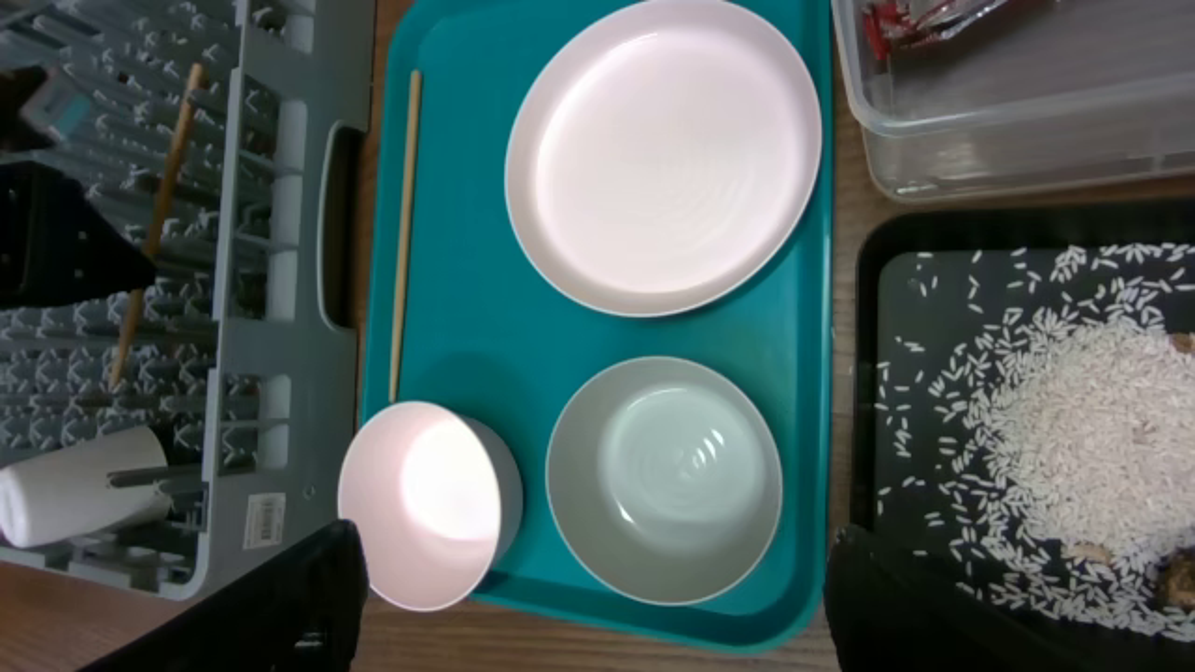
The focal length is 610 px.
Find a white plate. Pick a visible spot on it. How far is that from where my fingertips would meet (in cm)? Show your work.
Where the fingertips would meet: at (590, 555), depth ≈ 9.5 cm
White plate: at (665, 148), depth ≈ 35.9 cm
Forward = object depth - fingertip depth = 35.9 - 9.5 = 26.4 cm
Right of the fingertips ≈ 4.4 cm
Down from the fingertips ≈ -14.4 cm
Straight-line distance = √(forward² + right² + down²) = √(26.4² + 4.4² + (-14.4)²) = 30.4 cm
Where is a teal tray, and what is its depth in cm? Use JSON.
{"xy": [505, 344], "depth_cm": 39.6}
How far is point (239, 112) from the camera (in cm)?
37.6
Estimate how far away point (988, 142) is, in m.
0.229
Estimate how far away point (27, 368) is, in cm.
57.2
